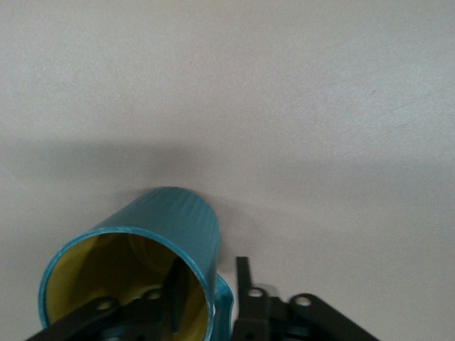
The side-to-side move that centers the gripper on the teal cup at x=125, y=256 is 6.4 cm left.
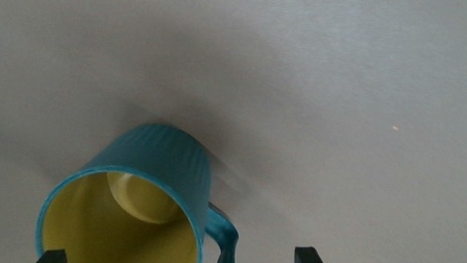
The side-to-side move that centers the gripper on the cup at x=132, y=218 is 4.2 cm left.
